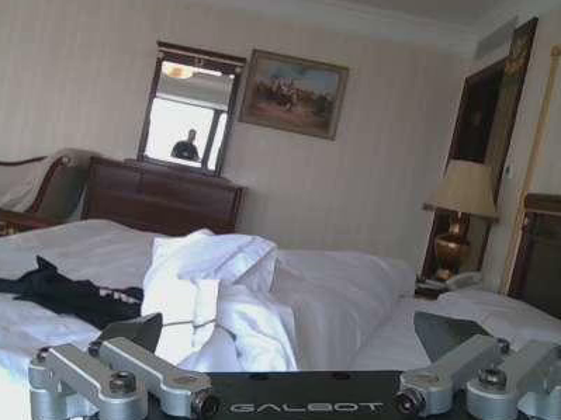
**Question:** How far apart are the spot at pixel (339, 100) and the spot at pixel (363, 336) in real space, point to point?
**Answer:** About 3.16 m.

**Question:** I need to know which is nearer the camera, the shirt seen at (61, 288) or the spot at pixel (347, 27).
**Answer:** The shirt seen at (61, 288).

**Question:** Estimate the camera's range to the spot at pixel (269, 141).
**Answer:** About 4.45 m.

